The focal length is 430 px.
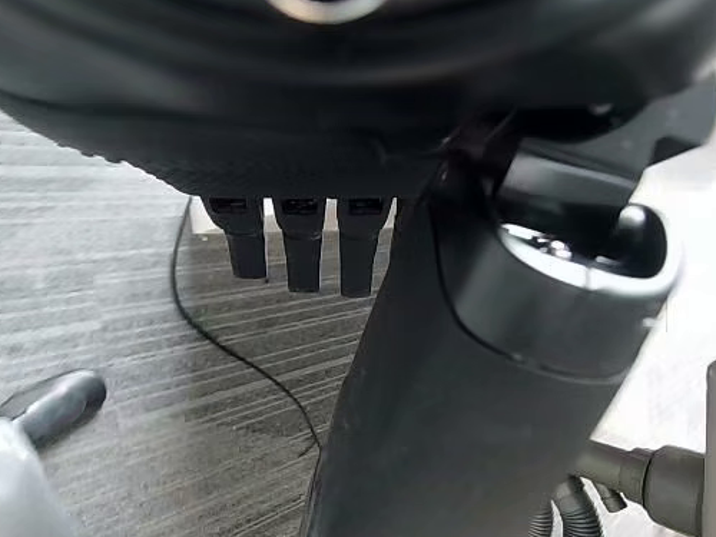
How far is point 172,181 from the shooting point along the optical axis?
0.090m

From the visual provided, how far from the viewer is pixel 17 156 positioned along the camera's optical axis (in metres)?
0.509

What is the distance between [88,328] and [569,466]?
2.017 ft

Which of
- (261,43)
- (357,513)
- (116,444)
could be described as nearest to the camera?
(261,43)

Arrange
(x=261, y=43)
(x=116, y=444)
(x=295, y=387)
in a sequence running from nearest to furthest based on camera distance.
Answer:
(x=261, y=43) → (x=116, y=444) → (x=295, y=387)

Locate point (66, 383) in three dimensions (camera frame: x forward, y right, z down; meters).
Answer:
(0.537, -0.366, 0.143)

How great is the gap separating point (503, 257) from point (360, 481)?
6.2 centimetres

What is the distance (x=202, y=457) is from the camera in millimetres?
639

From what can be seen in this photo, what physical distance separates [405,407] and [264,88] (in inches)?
2.37

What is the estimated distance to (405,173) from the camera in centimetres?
7.9

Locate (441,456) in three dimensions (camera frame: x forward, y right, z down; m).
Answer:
(0.082, 0.015, 0.035)

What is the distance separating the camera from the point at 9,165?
505mm

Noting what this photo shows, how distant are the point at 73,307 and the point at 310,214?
0.543 m

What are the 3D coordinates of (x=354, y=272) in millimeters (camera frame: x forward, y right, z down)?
(184, -2, 2)

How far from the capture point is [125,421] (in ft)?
1.897

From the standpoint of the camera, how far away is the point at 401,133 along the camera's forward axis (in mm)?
62

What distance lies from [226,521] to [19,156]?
57.8cm

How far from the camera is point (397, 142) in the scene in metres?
0.064

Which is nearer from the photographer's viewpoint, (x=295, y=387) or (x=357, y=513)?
(x=357, y=513)

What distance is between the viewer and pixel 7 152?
1.652 ft

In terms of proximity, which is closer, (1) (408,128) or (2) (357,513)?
(1) (408,128)

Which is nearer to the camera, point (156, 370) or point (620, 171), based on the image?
point (620, 171)
